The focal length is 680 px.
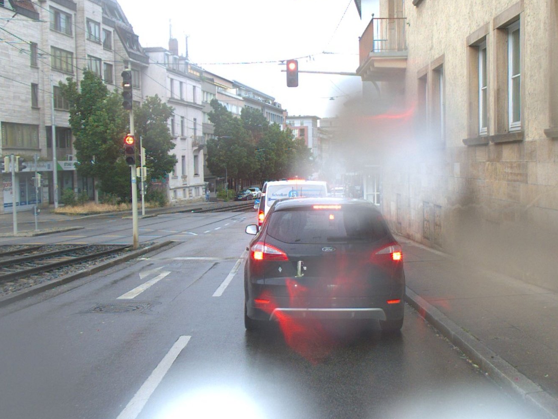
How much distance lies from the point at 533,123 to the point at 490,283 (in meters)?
2.37

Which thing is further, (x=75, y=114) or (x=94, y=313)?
(x=75, y=114)

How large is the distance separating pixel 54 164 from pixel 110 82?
47.5 ft

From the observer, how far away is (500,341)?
650 centimetres

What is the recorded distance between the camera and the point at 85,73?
61559 millimetres

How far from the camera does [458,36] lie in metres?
14.2

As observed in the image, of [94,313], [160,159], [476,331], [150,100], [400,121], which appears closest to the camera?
[476,331]

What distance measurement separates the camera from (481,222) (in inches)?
508

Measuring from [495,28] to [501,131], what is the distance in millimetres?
1728

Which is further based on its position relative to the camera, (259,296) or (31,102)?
(31,102)

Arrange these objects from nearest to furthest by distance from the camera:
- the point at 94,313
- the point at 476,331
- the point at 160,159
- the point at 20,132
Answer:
the point at 476,331
the point at 94,313
the point at 20,132
the point at 160,159

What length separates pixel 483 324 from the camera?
719 cm

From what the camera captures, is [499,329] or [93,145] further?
[93,145]

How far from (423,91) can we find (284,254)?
1260cm

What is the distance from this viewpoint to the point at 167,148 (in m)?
66.1

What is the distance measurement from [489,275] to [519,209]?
1154 mm

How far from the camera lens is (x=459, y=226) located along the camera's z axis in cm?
1466

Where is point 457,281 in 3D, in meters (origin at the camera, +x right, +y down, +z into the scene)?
(2.83, 1.08, 10.69)

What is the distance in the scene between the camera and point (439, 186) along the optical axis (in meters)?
16.5

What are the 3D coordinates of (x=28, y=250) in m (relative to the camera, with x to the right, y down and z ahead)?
(-8.14, 1.28, 22.58)

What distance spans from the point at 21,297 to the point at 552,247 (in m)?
7.70

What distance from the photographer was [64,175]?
6059 cm

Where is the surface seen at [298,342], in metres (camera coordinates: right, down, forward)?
(0.20, 1.28, 6.95)
